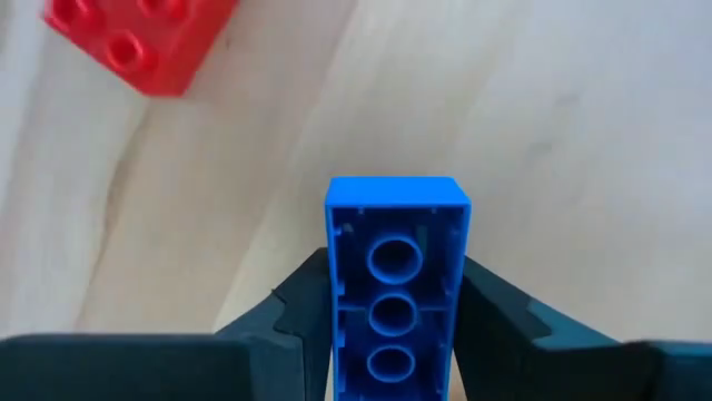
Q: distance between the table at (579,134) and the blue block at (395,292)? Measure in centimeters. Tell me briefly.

The estimated distance from the blue block at (395,292) to the table at (579,134) is 9.0 centimetres.

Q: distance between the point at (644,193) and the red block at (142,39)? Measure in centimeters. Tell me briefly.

The estimated distance from the red block at (142,39) to the point at (644,193) is 17.1 centimetres.

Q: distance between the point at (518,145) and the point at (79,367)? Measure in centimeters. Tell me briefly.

The estimated distance from the point at (79,367) to the point at (518,145) is 12.8 centimetres.

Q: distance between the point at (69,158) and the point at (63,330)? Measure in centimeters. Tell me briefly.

The estimated distance from the point at (63,330) to the point at (69,158) is 6.9 centimetres.

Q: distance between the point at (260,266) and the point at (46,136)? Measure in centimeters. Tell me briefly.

The estimated distance from the point at (46,136) to the point at (260,266) is 8.5 centimetres.

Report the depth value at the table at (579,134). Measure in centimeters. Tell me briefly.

In this image, the depth of the table at (579,134) is roughly 12.4 centimetres.

